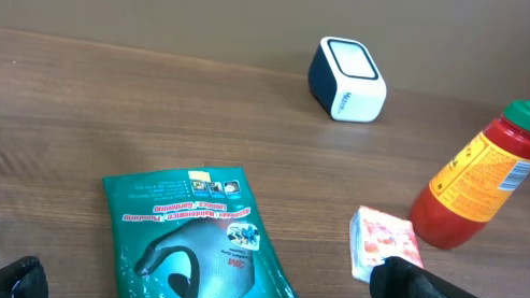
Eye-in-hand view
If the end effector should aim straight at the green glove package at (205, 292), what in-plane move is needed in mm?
7 mm left and 124 mm down, roughly.
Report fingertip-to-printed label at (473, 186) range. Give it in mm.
It measures 315 mm.
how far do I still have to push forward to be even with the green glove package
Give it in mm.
106 mm ahead.
